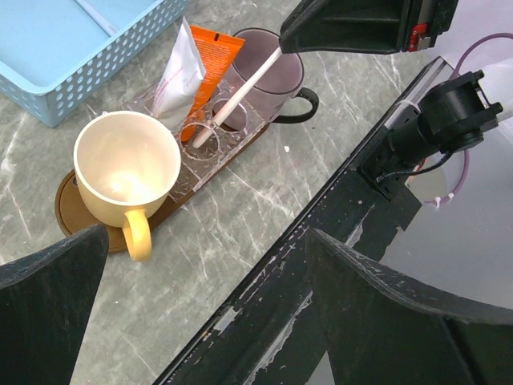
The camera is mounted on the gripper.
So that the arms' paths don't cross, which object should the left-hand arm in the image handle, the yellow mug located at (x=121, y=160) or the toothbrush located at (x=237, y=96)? the yellow mug
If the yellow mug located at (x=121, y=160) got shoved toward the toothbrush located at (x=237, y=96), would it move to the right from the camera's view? yes
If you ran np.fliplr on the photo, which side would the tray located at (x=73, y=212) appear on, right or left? right
